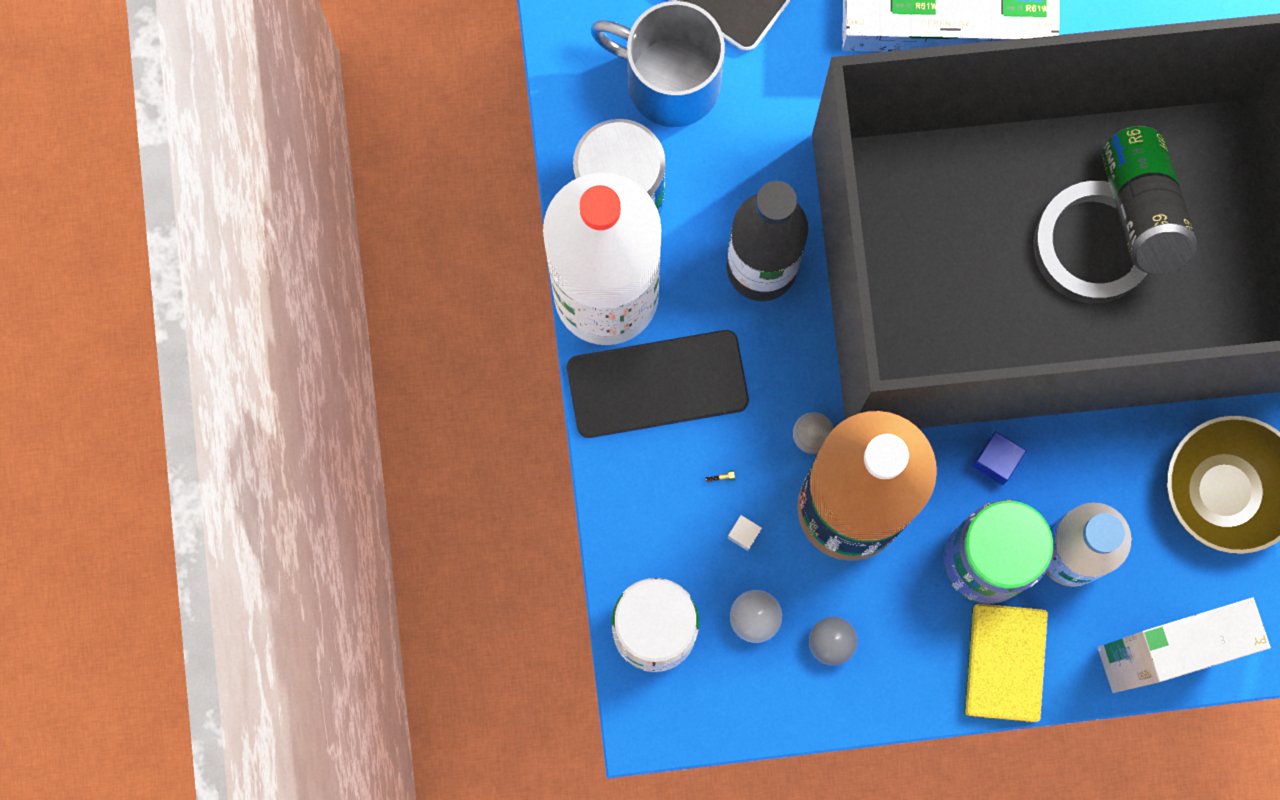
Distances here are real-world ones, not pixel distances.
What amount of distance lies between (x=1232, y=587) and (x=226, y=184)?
2.886ft

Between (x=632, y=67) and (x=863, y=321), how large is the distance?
317 mm

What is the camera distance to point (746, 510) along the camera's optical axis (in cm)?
204.6

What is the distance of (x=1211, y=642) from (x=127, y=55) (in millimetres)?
1741

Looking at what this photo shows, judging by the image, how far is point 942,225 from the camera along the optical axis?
6.832ft

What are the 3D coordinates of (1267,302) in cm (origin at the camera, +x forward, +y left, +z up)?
(207.1, -52.6, 8.2)

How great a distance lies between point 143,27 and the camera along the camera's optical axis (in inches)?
66.15

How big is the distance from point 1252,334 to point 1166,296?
0.256ft

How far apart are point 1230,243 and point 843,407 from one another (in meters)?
0.356

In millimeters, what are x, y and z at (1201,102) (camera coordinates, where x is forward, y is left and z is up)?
(2095, -476, 252)

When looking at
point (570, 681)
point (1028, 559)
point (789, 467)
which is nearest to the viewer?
point (1028, 559)

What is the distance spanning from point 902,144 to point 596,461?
14.75 inches

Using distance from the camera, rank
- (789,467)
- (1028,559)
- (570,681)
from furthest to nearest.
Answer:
(570,681)
(789,467)
(1028,559)

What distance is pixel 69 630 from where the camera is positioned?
2961 millimetres

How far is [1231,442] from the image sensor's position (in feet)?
6.702

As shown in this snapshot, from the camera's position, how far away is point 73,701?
294.7 centimetres

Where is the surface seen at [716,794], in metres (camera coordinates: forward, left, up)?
(2.928, -0.091, -0.468)

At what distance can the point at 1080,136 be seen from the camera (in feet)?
6.873

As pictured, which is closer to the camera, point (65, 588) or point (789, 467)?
point (789, 467)

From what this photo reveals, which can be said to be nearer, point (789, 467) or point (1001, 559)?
point (1001, 559)

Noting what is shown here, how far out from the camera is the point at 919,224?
81.99 inches

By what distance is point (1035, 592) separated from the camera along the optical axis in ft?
6.677

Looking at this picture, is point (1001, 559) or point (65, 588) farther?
point (65, 588)
